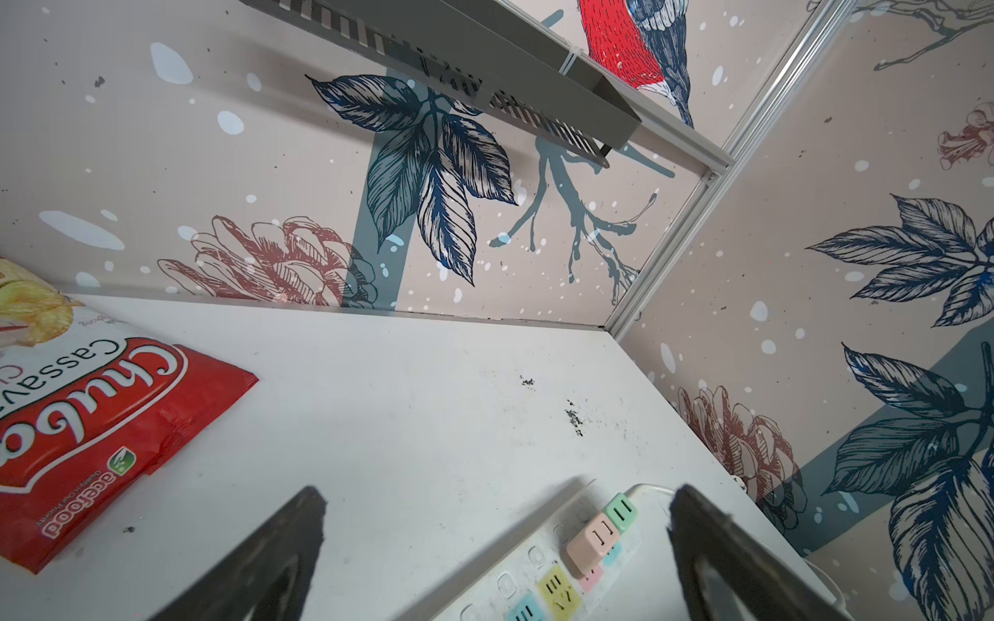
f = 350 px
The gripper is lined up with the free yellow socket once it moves sixty-two millimetres right and two hundred seventy-seven millimetres down.
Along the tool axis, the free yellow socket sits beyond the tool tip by one hundred nine millimetres.
